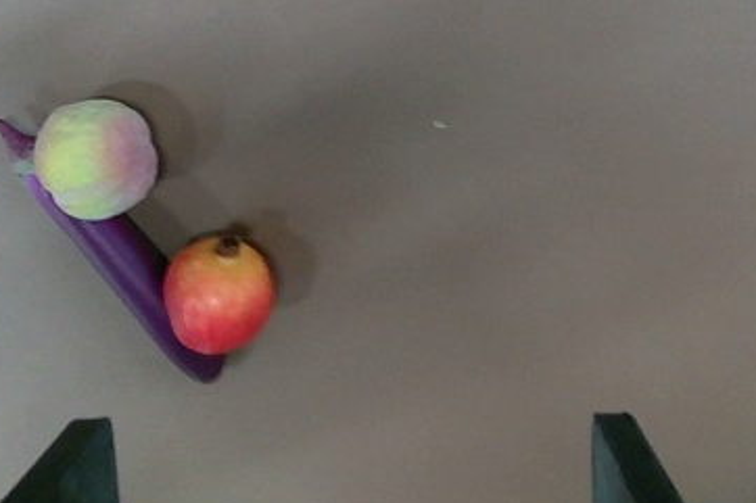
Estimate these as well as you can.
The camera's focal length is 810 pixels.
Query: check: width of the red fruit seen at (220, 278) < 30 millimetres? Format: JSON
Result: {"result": false}
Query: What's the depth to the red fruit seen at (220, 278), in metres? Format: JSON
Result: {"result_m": 0.545}
